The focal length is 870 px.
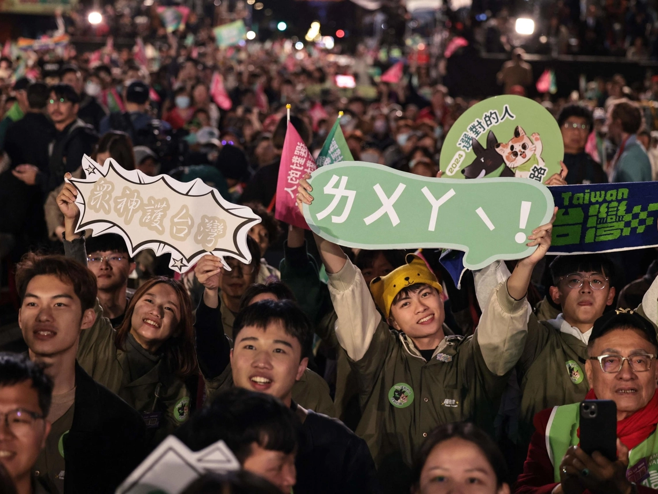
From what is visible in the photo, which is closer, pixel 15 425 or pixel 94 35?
pixel 15 425

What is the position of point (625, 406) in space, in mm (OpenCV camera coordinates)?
(975, 523, 2836)

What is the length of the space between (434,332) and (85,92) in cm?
846

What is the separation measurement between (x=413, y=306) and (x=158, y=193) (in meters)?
1.14

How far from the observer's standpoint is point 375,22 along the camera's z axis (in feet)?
118

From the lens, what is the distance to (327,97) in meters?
16.4

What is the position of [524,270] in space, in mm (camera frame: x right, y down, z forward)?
(685, 83, 3029)

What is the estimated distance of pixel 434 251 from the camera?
16.6 feet

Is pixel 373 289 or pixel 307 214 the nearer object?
pixel 307 214

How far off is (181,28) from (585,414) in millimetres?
22312

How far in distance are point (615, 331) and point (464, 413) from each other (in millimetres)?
695

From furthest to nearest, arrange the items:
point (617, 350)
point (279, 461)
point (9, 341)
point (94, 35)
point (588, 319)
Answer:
point (94, 35)
point (9, 341)
point (588, 319)
point (617, 350)
point (279, 461)

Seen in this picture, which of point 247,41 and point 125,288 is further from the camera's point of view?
point 247,41

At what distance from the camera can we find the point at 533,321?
3.54 metres

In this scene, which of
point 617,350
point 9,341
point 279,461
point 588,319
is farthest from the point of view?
point 9,341

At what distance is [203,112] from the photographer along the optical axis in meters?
10.8

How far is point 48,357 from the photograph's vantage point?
2974mm

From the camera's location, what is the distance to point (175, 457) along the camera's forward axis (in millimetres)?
1933

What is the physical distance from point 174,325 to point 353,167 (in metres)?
1.02

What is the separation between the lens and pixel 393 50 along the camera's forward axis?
1091 inches

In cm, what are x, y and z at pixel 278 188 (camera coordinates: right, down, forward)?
(-23, -26, 388)

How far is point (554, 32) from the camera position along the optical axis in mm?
20636

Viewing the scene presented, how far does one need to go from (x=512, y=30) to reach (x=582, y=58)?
3059 mm
